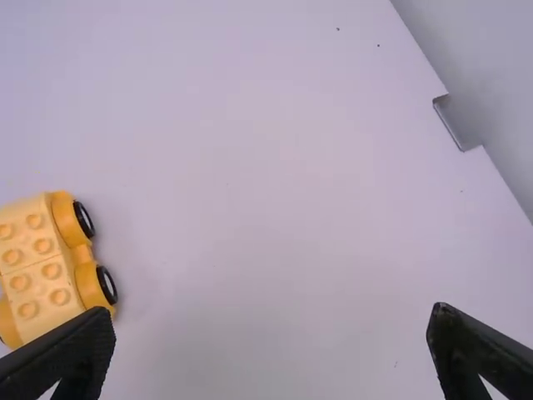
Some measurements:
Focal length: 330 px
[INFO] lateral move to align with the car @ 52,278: 12.4cm left
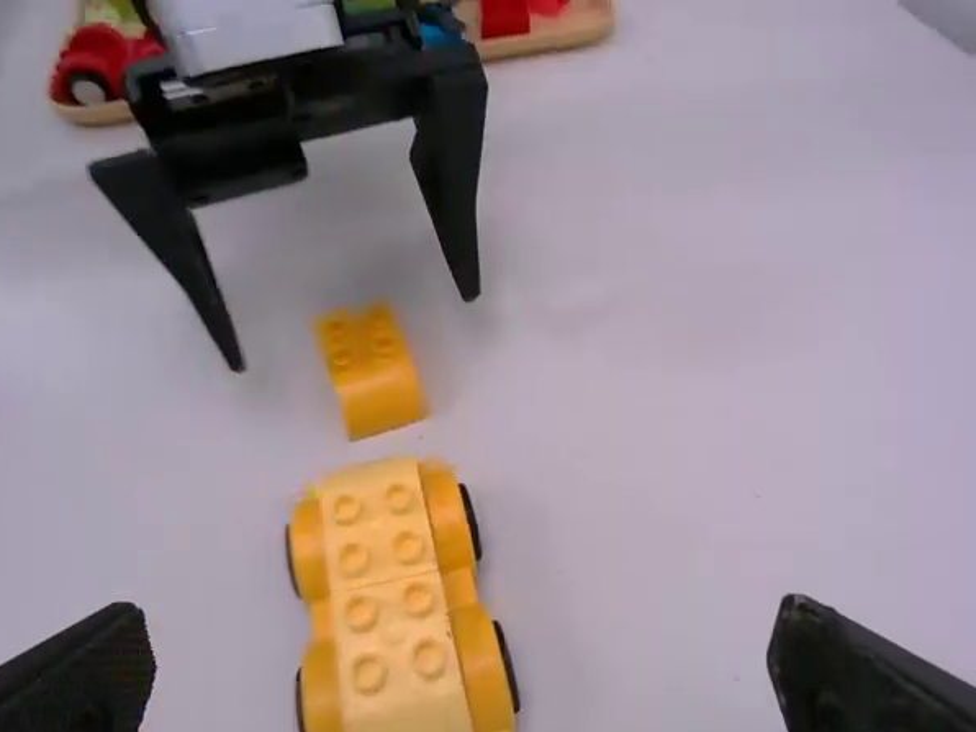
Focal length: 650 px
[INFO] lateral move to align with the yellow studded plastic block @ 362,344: 3.8cm left
